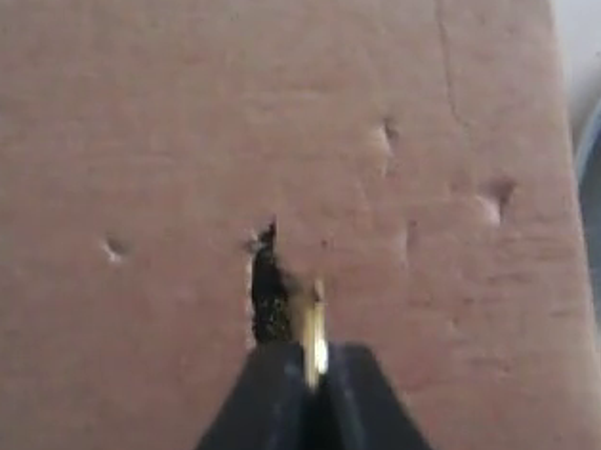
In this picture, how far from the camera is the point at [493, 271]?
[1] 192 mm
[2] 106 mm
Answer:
1
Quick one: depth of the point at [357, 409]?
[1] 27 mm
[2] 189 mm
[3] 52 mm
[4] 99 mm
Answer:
4
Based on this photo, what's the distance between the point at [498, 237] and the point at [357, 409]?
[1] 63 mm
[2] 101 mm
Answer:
2
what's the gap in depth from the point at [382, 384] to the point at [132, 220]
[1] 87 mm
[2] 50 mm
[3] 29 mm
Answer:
1
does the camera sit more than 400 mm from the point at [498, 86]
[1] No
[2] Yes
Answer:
1
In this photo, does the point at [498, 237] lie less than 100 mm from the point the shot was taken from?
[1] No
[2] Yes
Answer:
1
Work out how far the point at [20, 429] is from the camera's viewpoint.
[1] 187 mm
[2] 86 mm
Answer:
1
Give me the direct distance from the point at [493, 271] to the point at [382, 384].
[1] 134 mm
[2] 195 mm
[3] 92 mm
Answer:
3
